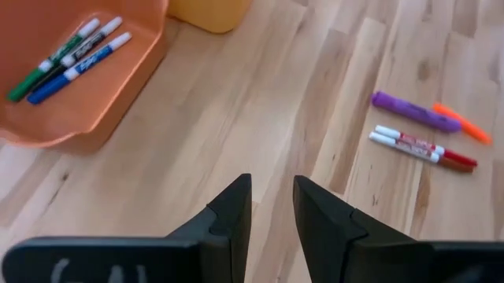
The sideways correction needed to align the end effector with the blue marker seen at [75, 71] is 0.219 m left.
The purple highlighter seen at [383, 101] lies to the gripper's right.
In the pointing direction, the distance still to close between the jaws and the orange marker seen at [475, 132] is 0.232 m.
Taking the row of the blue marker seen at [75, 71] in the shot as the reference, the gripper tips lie below it.
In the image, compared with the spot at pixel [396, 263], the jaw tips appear higher.
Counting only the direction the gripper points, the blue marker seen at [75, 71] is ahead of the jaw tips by 0.209 m.
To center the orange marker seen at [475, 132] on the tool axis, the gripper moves 0.290 m right and 0.047 m down.
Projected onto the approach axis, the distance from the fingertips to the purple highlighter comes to 0.237 m.
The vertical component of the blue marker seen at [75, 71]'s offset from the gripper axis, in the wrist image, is 0.035 m up.
